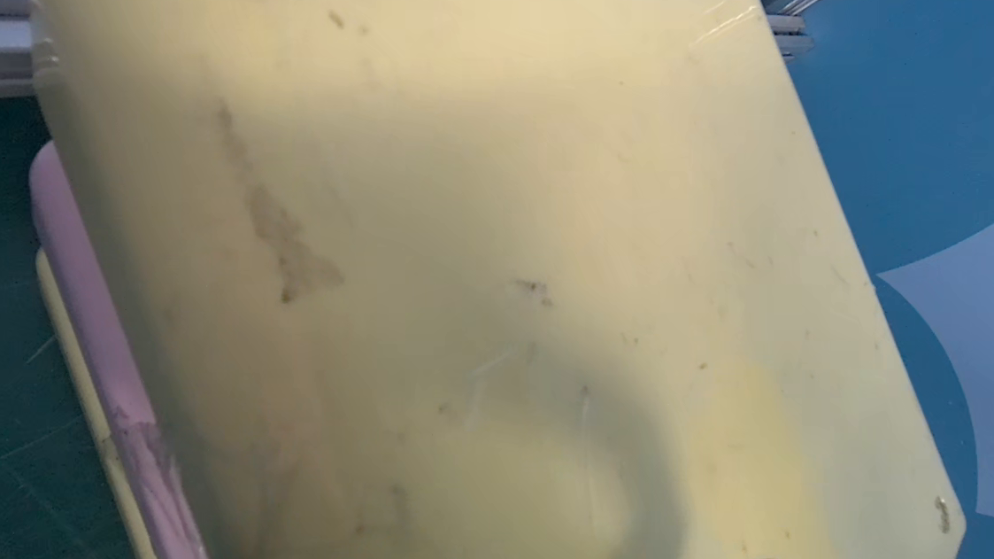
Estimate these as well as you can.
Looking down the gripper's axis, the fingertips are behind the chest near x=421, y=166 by 0.03 m.
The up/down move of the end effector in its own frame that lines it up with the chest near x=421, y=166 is 0.05 m up.
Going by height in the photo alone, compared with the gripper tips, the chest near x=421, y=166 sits higher.
